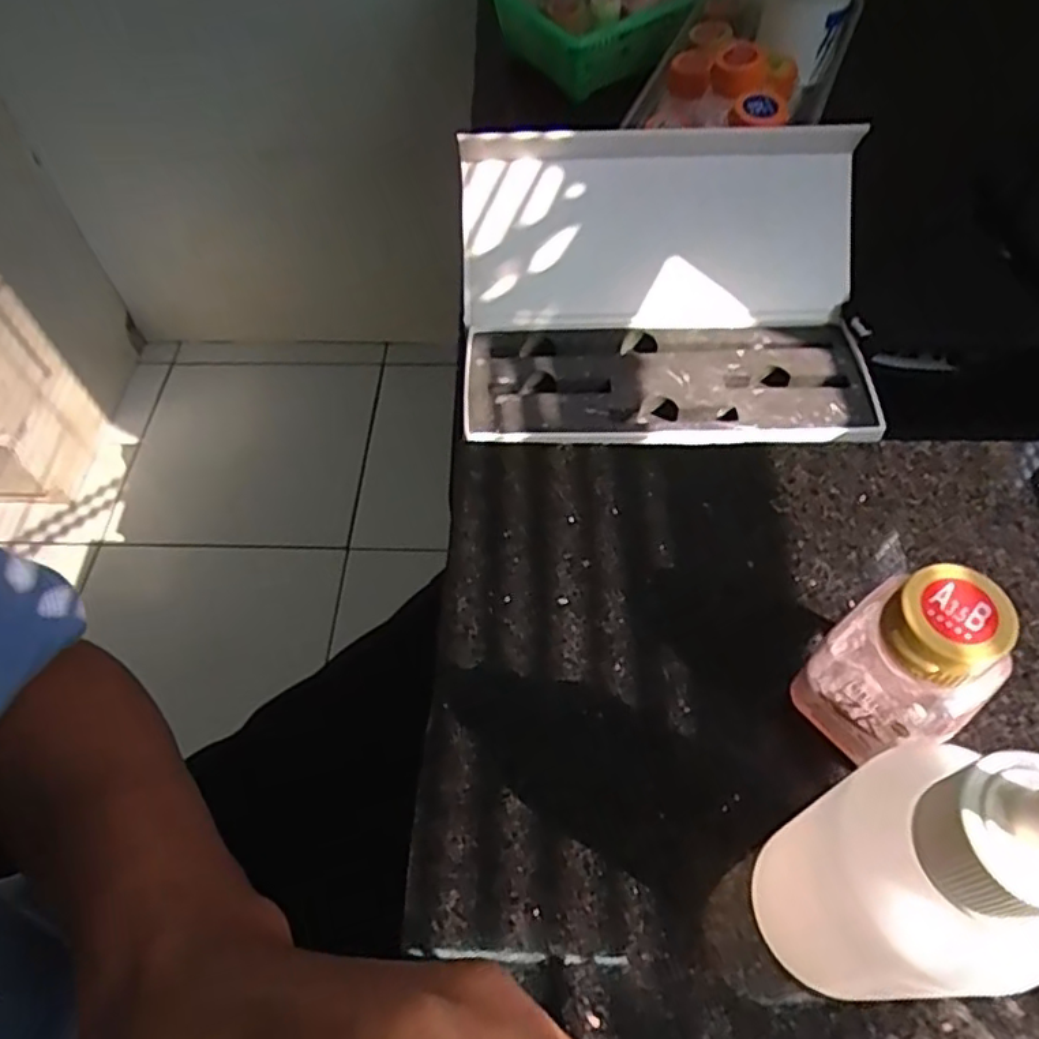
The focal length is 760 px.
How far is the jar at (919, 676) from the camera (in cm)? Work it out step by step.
Opposite edges: (832, 743), (995, 582)
Real span ≈ 6.8 cm
Span in pixels = √((995 - 832)² + (743 - 582)²) = 229 px
Distance = focal length · real span / span in pixels = 760 · 6.8 / 229 = 22.6 cm
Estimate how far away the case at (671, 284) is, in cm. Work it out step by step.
Opposite edges: (461, 286), (851, 284)
Real span ≈ 20.3 cm
Span in pixels = √((851 - 461)² + (286 - 284)²) = 390 px
Distance = focal length · real span / span in pixels = 760 · 20.3 / 390 = 39.6 cm
